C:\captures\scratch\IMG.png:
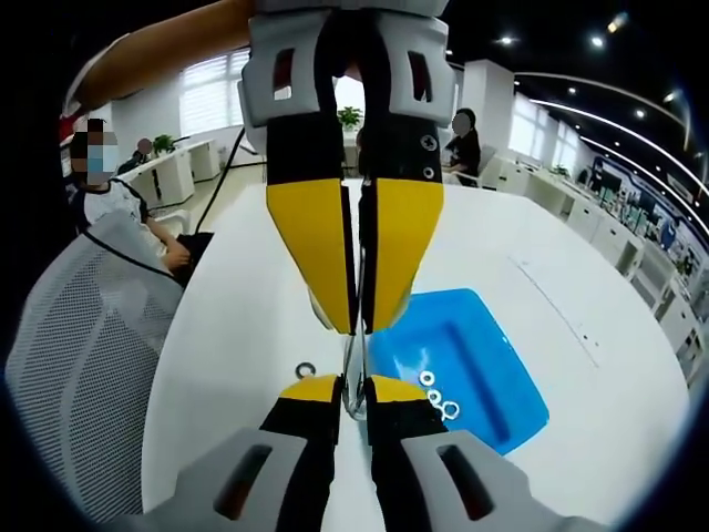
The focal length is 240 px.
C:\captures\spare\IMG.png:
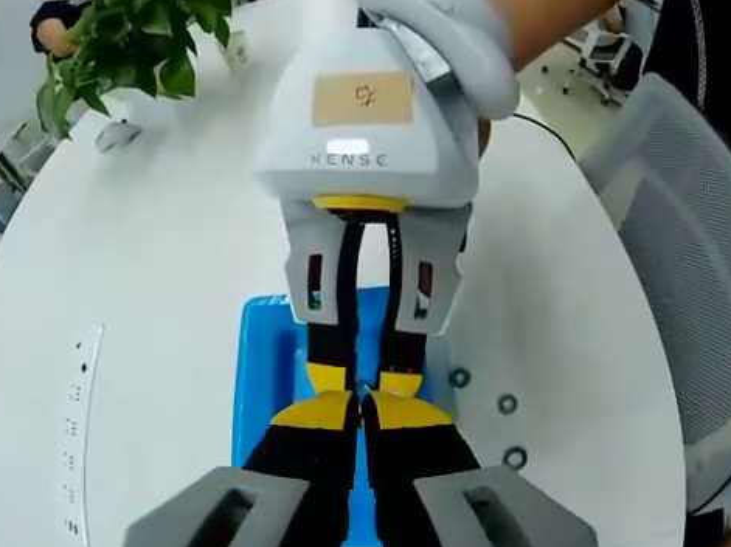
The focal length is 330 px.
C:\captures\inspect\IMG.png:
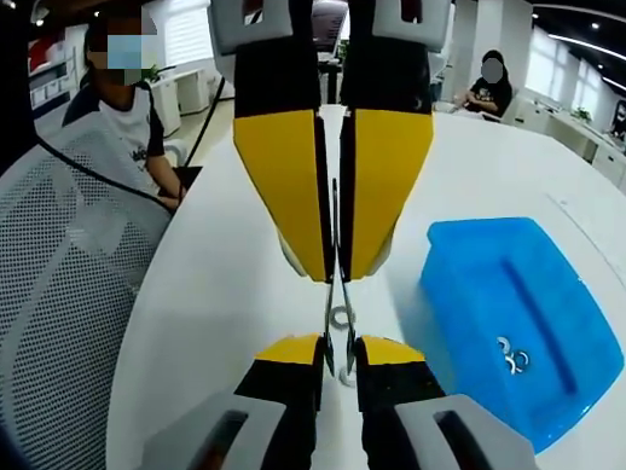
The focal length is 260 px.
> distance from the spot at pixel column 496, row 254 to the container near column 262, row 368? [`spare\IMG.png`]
21.7 cm
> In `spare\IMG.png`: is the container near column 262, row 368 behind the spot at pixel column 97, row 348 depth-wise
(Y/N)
N
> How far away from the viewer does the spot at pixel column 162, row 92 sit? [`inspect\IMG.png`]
244.7 cm
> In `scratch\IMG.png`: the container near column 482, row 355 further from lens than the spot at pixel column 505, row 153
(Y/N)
N
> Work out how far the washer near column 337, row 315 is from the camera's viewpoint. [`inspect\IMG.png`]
17.6 cm
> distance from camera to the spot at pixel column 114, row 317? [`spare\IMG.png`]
28.4 cm
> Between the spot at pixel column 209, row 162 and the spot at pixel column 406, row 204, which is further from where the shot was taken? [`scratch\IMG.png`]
the spot at pixel column 209, row 162
